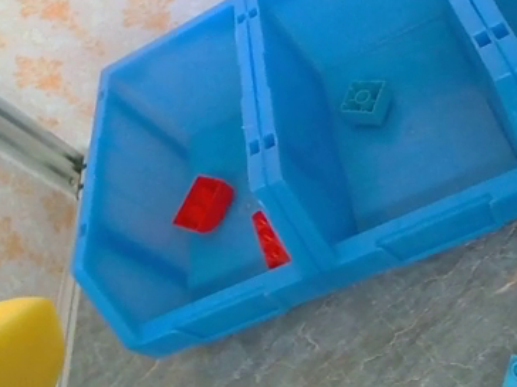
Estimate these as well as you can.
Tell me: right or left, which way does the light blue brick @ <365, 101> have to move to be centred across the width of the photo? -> Left.
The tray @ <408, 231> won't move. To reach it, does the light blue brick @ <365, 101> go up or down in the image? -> Down.
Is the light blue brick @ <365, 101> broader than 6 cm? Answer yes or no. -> No.
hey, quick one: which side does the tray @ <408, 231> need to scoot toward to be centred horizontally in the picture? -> Left.
